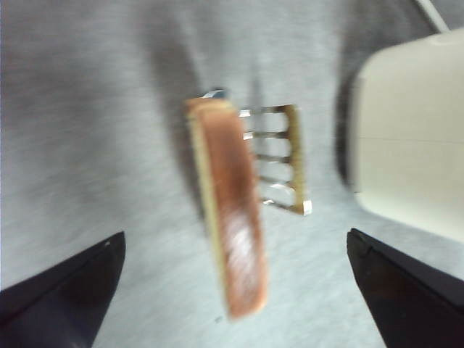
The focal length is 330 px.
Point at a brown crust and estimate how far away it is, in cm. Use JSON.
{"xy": [230, 161], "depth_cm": 12.9}
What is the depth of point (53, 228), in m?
0.23
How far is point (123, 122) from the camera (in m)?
0.24
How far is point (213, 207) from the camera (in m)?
0.13
